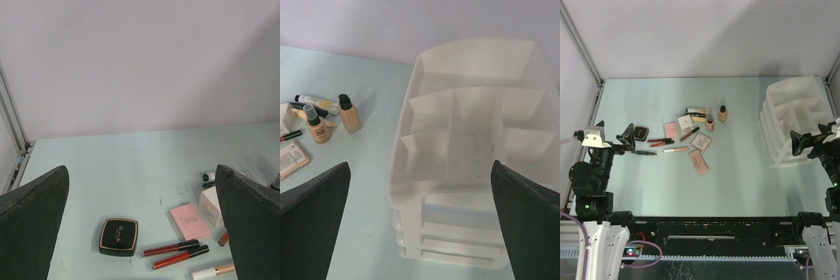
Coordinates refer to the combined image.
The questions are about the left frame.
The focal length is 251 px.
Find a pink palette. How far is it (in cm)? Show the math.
Position in the image: (189, 221)
Edges: (181, 206), (199, 238)
Size in pixels = sqrt((199 - 181)^2 + (238 - 206)^2) = 37 px
Real size: about 7.2 cm
Distance from the camera = focal length * real size / size in pixels = 251 * 7.2 / 37 = 48.8 cm
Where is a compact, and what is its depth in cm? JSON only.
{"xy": [118, 235], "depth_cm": 44.8}
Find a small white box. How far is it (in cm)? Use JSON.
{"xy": [210, 204], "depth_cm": 47.7}
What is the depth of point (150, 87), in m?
0.676
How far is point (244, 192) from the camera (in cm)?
10.6
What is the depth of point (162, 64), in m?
0.644
